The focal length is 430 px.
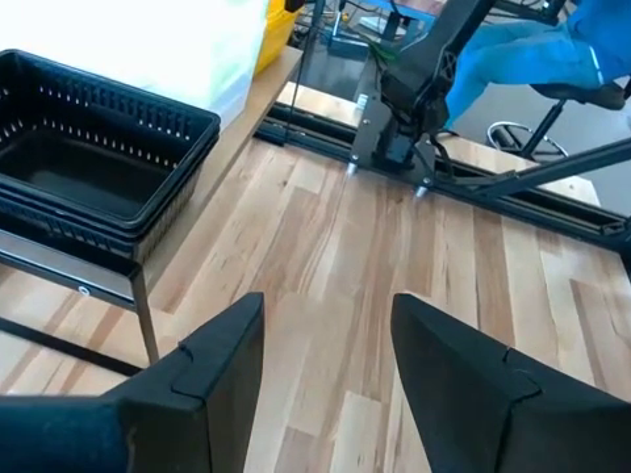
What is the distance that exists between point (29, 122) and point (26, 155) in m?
0.028

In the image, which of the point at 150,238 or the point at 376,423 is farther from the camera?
the point at 376,423

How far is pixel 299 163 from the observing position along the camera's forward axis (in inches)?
24.54

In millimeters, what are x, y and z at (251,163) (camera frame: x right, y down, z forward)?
(-91, -103, 599)

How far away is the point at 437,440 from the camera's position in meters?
0.082

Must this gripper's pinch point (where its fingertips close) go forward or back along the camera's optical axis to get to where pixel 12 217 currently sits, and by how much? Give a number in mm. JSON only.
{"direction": "forward", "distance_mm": 114}

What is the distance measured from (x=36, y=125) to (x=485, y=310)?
48.6 centimetres

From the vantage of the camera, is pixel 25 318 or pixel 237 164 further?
pixel 237 164

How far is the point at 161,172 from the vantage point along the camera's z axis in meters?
0.302

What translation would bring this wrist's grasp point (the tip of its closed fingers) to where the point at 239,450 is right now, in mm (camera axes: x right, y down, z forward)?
(-19, 20, -32)

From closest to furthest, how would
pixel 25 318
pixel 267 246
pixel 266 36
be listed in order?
pixel 25 318, pixel 266 36, pixel 267 246

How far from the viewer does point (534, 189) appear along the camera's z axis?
67.9 cm

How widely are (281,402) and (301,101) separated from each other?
51.4 centimetres

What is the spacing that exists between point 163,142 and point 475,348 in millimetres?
270

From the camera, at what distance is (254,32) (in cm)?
34.1

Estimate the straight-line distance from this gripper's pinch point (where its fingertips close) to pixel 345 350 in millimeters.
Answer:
335

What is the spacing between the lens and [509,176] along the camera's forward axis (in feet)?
2.014

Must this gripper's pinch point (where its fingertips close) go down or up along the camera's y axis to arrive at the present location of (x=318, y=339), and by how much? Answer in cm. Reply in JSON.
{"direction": "down", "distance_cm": 8.4}

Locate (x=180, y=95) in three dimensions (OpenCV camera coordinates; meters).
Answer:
(-0.096, -0.100, 0.297)

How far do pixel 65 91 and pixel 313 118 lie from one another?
43.2 cm

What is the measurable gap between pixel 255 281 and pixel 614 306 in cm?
46.8

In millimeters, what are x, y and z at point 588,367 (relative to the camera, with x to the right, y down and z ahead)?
(306, 147, 486)

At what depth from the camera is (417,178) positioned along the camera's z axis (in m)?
0.630

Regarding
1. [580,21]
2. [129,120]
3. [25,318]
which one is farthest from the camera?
[580,21]

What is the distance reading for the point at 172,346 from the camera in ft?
1.275

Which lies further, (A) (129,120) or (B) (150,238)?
(A) (129,120)

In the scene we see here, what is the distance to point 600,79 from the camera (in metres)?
1.980
